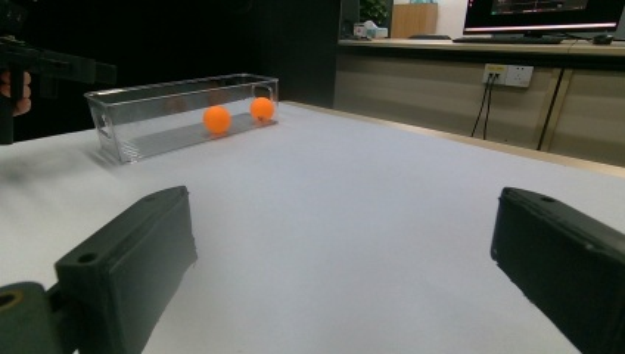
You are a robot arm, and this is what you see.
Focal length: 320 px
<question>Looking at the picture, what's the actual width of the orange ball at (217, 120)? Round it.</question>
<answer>0.04 m</answer>
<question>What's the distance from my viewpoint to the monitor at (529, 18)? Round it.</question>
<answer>1.46 m</answer>
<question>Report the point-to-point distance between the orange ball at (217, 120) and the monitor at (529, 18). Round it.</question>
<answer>1.66 m</answer>
